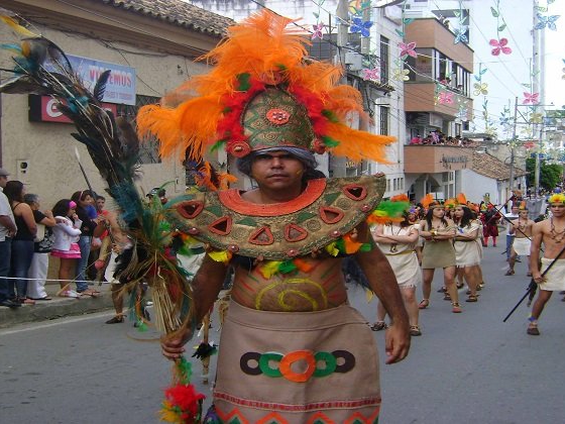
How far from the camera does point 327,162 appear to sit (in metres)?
18.9

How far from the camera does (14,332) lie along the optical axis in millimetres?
9769

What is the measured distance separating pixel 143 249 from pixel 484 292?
1168 centimetres

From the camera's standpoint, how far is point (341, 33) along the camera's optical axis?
17.1 metres

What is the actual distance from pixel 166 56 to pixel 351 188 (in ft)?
45.0

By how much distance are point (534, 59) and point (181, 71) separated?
1762 centimetres

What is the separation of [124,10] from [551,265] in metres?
9.01

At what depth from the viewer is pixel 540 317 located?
11.5 metres

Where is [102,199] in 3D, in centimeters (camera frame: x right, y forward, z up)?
(-125, 596, 9)

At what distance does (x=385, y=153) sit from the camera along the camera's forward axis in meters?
4.69

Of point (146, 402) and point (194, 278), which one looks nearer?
point (194, 278)

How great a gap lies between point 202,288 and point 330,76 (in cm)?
131

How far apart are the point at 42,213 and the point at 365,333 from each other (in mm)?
8384

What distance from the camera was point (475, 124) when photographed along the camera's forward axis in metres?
59.9

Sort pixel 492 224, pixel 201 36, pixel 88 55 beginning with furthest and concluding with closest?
1. pixel 492 224
2. pixel 201 36
3. pixel 88 55

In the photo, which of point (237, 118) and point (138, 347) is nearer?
point (237, 118)

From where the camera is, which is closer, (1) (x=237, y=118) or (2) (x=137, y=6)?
(1) (x=237, y=118)

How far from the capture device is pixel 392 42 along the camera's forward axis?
33444mm

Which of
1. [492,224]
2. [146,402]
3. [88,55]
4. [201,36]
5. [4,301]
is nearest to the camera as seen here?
[146,402]

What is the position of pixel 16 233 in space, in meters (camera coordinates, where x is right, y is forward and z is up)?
(-3.38, 10.90, -0.28)

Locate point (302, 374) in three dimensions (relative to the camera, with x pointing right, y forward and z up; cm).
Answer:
(9, 379, -72)

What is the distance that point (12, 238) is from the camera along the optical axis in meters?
10.9

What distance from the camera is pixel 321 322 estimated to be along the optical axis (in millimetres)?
3908
